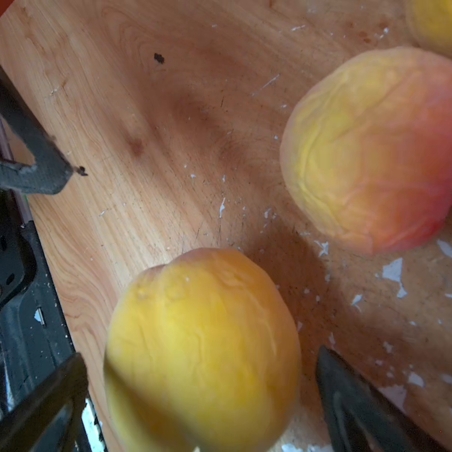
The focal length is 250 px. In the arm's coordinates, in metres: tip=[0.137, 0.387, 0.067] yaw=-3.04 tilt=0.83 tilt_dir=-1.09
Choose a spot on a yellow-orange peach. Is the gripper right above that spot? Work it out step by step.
Yellow-orange peach: pixel (200, 344)
Going straight down, the gripper lands at: (204, 365)
Gap right in the image ≈ 0.007 m
Gap up in the image ≈ 0.009 m
Image right, in the arm's axes = (cos(yaw), sin(yaw)) = (cos(-3.04), sin(-3.04)) = (-0.995, -0.101)
Image up, in the arm's axes = (-sin(yaw), cos(yaw)) = (0.101, -0.995)
Move = gap right × image right + gap up × image up = 0.007 × (-0.995, -0.101) + 0.009 × (0.101, -0.995) = (-0.006, -0.010) m
New position = tip + move = (0.137, 0.387) + (-0.006, -0.010) = (0.131, 0.377) m
Length of the move = √((-0.006)² + (-0.010)²) = 0.012 m
Lined up (within 0.02 m)? 0.012 < 0.02, so yes
